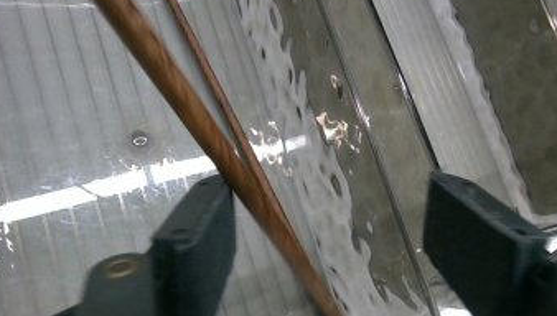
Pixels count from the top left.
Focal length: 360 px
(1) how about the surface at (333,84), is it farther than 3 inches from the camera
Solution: Yes
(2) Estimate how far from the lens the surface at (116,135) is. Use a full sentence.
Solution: The surface at (116,135) appears at a camera distance of 7.1 inches.
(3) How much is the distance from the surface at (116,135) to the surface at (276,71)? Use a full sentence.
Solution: The real-world distance between the surface at (116,135) and the surface at (276,71) is approximately 3.5 inches.
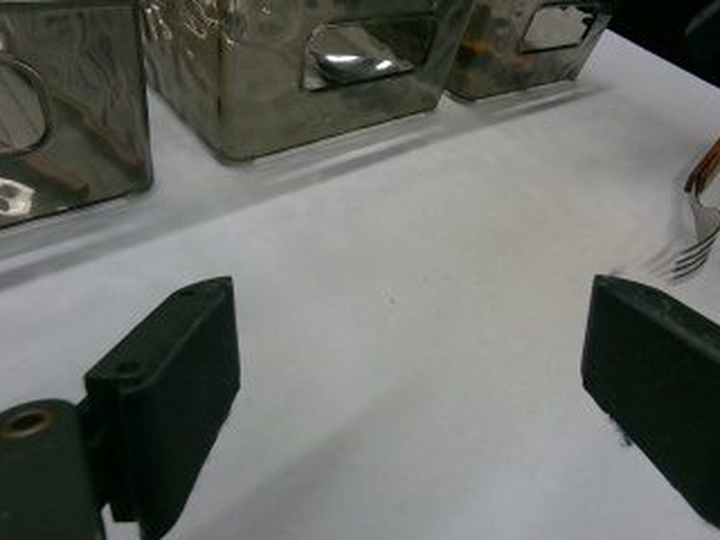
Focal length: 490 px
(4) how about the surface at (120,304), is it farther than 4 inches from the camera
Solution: Yes
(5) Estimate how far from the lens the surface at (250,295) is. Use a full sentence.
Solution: The surface at (250,295) appears at a camera distance of 7.0 inches.
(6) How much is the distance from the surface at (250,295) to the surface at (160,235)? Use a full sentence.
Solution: The real-world distance between the surface at (250,295) and the surface at (160,235) is approximately 1.7 inches.
